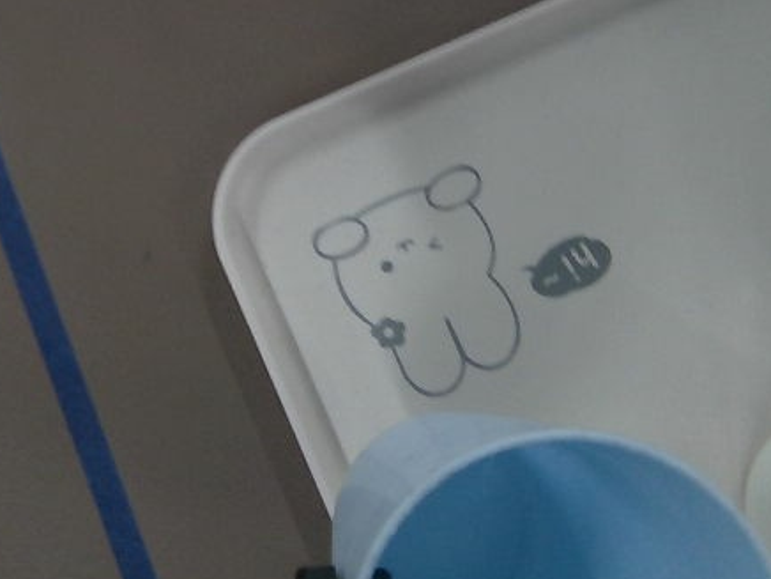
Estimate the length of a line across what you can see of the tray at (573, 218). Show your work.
Actual span ~ 16.0 cm
Edges: (513, 17), (713, 480)
Span in the image = sqrt((713 - 513)**2 + (480 - 17)**2) = 504 px
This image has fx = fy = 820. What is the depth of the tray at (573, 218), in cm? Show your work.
Depth = focal length * actual span / span in the image = 820 * 16.0 / 504 = 26.0 cm
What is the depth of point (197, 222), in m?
0.272
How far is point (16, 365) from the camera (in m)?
0.263
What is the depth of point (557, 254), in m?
0.269
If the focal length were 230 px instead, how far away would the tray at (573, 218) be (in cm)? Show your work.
Depth = focal length * actual span / span in the image = 230 * 16.0 / 504 = 7.3 cm
